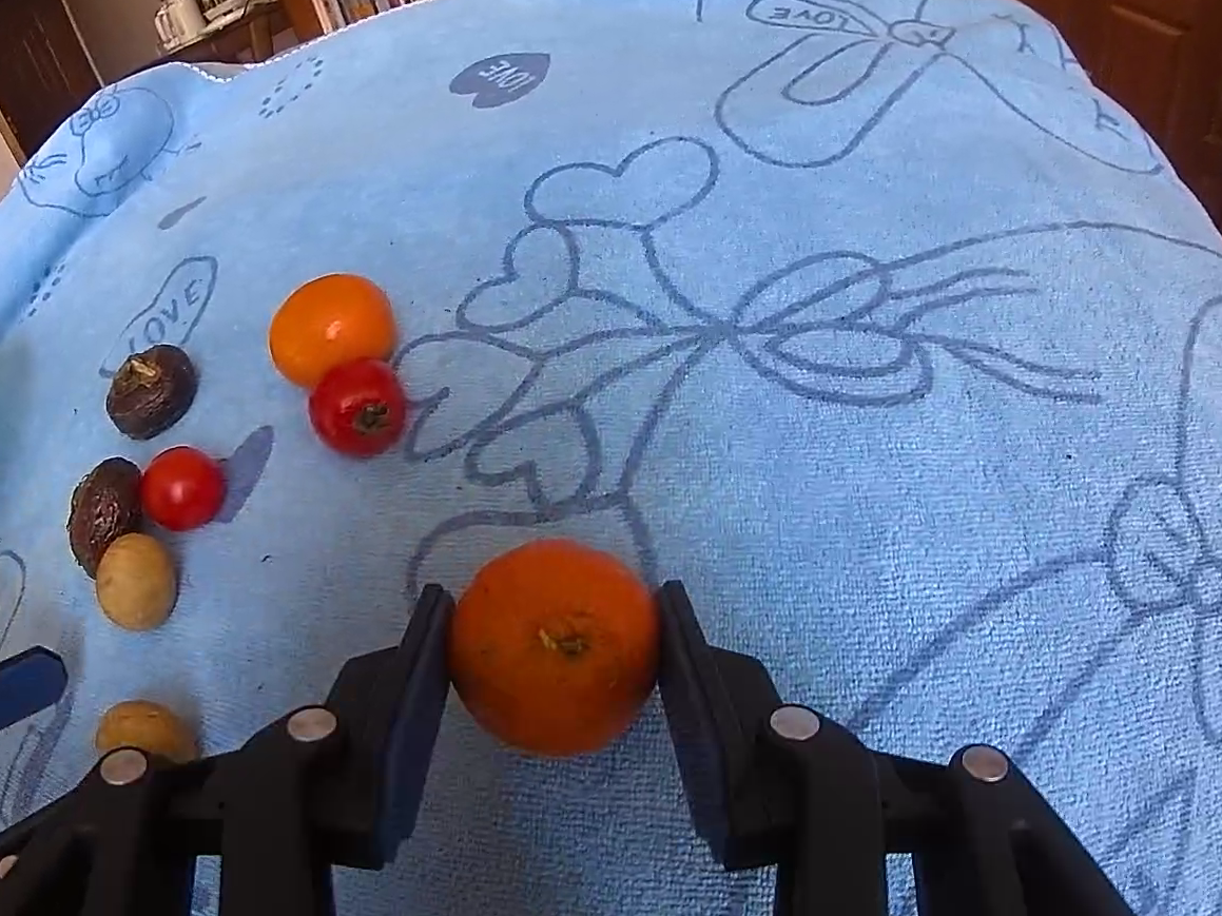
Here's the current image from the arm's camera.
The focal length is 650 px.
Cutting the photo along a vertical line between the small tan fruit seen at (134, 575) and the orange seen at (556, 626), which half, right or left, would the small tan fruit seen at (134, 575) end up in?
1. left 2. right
1
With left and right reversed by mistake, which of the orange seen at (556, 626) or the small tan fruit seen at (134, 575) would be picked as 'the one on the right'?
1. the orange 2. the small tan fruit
2
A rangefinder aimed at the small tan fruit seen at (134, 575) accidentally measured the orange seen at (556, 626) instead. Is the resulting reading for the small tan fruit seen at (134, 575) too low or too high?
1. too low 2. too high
1
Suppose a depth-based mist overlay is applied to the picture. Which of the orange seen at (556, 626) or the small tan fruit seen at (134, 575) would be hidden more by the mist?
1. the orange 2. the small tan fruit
2
